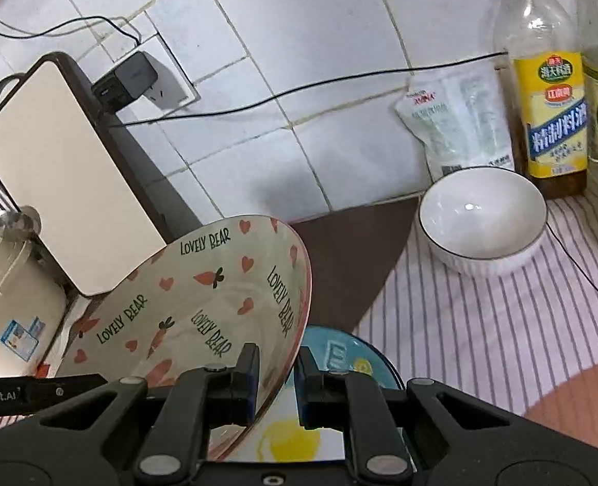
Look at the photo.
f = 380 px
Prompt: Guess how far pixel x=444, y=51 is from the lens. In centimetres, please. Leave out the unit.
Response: 32.8

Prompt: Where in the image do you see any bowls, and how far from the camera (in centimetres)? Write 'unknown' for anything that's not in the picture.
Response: x=483, y=218, 34.1 centimeters

